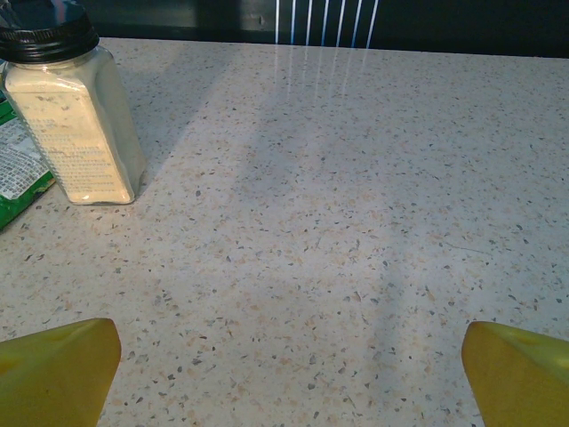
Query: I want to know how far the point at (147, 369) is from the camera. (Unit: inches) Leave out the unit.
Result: 6
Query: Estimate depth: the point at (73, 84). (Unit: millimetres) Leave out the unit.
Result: 159
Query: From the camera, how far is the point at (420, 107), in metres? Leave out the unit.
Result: 0.32
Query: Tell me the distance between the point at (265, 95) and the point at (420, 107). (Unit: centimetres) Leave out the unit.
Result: 14
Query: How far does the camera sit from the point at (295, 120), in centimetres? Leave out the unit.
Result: 29
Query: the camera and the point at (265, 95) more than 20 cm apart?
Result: Yes
